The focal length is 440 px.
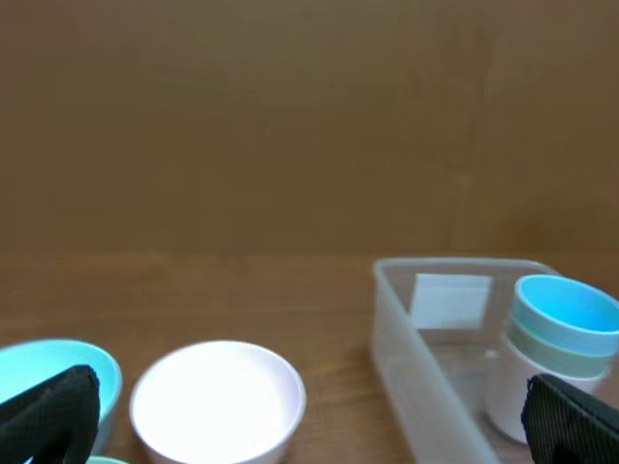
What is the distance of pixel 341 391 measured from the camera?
15.19 inches

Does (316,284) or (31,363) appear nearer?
(31,363)

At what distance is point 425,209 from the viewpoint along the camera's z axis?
2.157ft

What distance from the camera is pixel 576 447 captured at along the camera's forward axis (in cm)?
7.6

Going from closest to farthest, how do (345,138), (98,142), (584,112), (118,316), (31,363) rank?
(31,363), (118,316), (98,142), (345,138), (584,112)

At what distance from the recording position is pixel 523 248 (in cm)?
71.9

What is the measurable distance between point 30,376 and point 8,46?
368 millimetres

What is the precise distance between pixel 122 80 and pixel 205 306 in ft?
0.93

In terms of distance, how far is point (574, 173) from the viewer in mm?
682

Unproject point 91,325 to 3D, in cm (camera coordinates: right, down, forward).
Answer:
(-22.2, 9.5, 44.2)

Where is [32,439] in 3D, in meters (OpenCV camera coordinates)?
(-0.047, 0.035, 0.074)

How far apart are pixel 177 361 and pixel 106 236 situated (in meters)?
0.32

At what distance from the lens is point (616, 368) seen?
354mm

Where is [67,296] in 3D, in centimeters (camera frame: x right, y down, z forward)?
(-27.2, 7.2, 48.7)

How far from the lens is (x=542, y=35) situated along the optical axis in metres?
0.59

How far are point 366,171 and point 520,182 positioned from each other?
0.25 meters

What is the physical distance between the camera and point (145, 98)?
52.7 cm

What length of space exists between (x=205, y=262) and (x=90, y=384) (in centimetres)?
50.6

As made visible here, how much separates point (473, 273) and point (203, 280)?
12.57 inches

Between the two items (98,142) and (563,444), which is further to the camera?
(98,142)

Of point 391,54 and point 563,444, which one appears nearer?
point 563,444

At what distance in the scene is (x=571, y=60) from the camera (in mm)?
608

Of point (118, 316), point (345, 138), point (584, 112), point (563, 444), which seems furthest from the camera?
point (584, 112)
